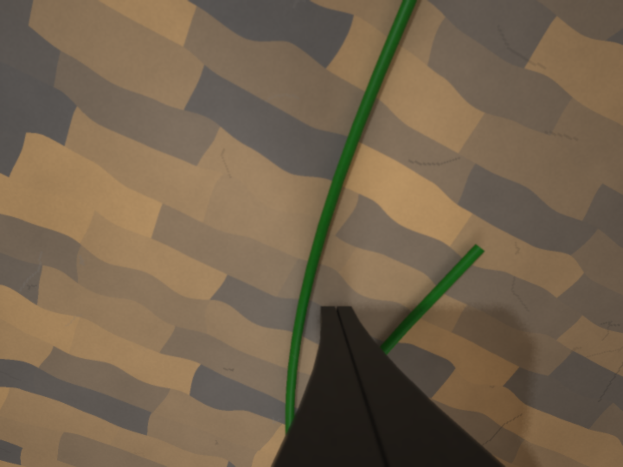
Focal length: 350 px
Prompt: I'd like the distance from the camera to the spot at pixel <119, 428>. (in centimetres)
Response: 13.3cm.

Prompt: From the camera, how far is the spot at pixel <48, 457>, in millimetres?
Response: 138mm.

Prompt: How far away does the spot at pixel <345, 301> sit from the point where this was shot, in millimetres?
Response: 117mm.

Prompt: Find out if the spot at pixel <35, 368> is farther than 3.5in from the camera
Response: Yep.

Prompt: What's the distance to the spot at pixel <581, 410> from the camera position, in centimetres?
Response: 13.2cm.

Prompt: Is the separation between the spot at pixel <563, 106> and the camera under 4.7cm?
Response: Nope.

